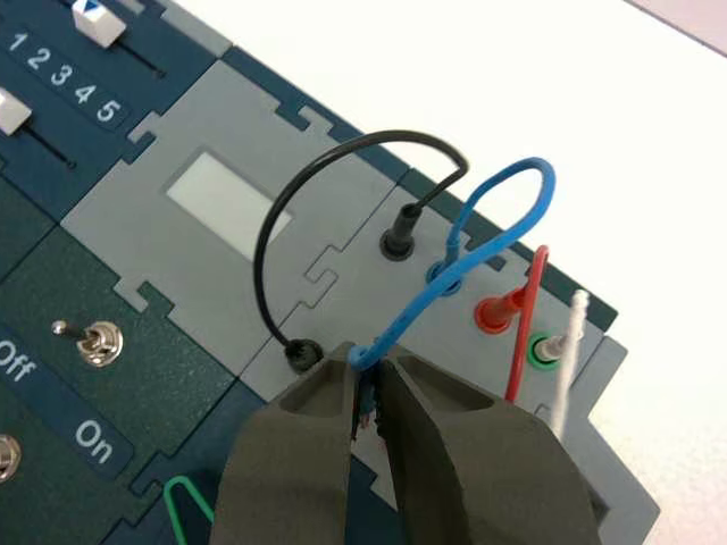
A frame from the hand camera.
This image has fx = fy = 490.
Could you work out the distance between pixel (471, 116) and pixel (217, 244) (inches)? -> As the crow flies, pixel (471, 116) to pixel (217, 244) is 4.9 inches.
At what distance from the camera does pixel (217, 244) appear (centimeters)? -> The distance from the camera to pixel (217, 244) is 19.0 centimeters.
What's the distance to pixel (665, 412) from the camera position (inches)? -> From the lens, pixel (665, 412) is about 7.3 inches away.
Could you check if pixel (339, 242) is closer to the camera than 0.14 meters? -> no
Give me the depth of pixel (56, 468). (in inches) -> The range from the camera to pixel (56, 468) is 6.6 inches.
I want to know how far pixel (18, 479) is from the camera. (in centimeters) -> The distance from the camera to pixel (18, 479) is 16.6 centimeters.
